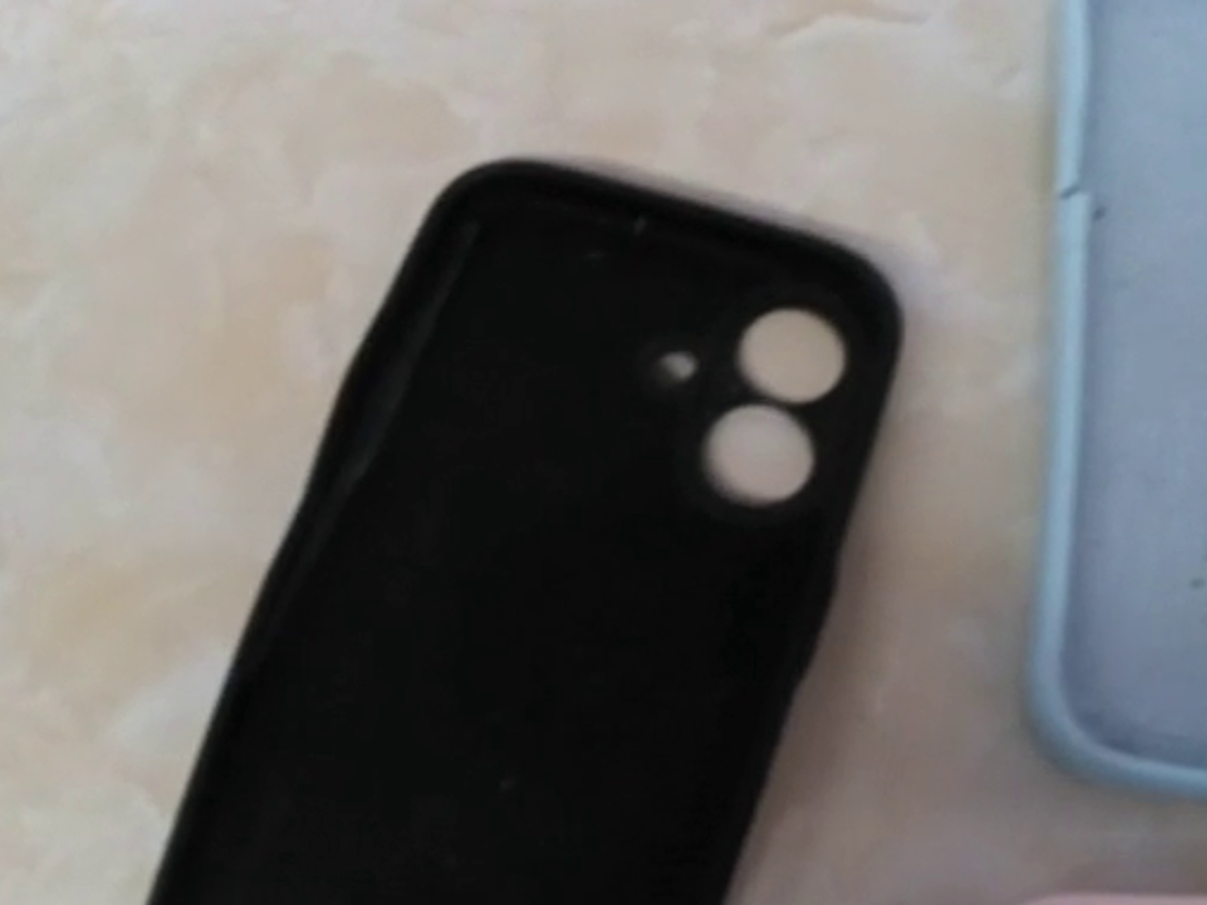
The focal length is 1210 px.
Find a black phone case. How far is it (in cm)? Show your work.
Location: (462, 825)
Endpoints: (262, 594), (765, 768)
Span in pixels = sqrt((765 - 262)**2 + (768 - 594)**2) = 532 px
Physical span ~ 7.8 cm
Depth = focal length * physical span / span in pixels = 1210 * 7.8 / 532 = 17.7 cm
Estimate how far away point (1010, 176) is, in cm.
19.2
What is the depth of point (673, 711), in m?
0.168
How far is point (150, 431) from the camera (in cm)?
18.9
